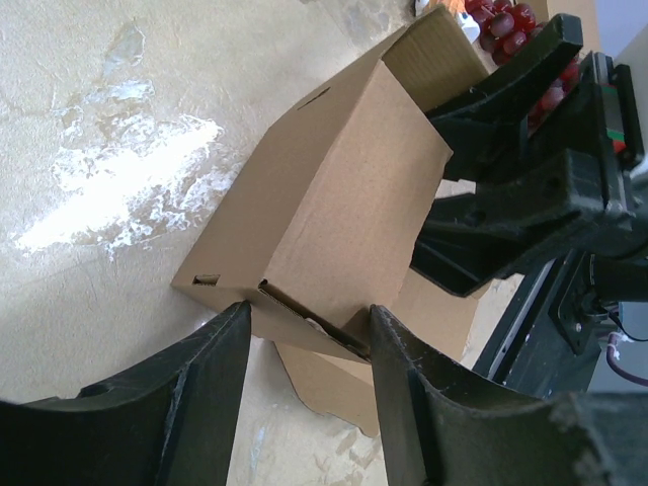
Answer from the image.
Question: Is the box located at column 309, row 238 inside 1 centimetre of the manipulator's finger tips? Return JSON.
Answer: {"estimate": false}

